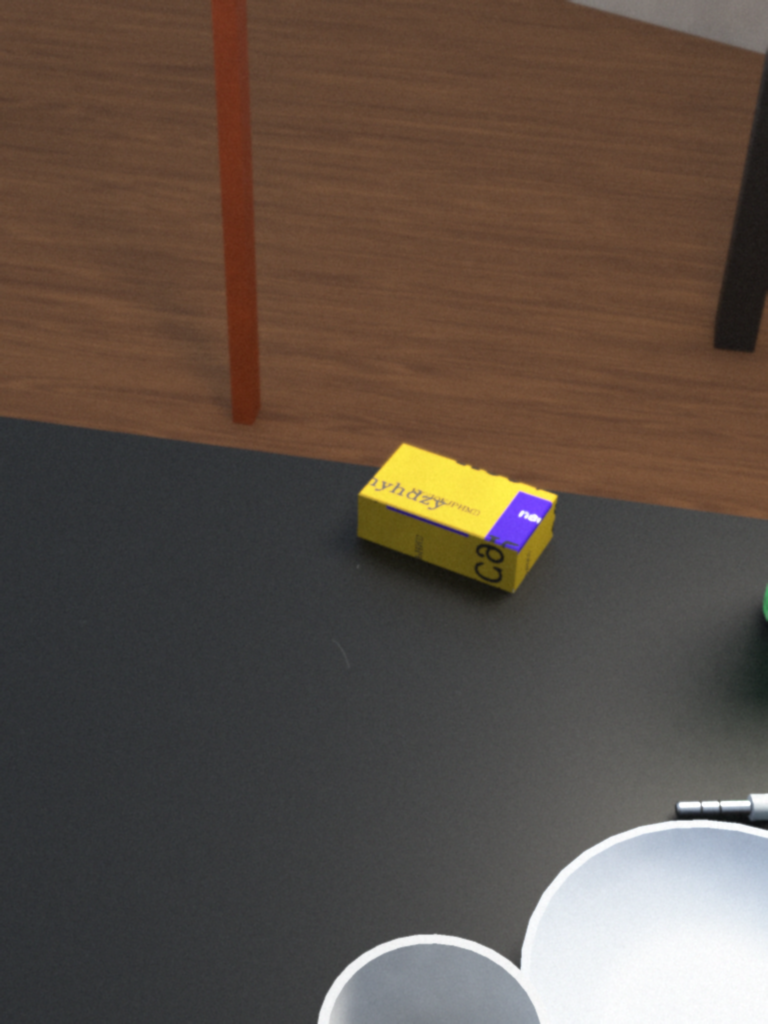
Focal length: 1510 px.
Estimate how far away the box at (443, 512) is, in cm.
71.5
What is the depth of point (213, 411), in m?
2.378
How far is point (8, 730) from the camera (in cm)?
63.2
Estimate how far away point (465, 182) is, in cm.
298.5
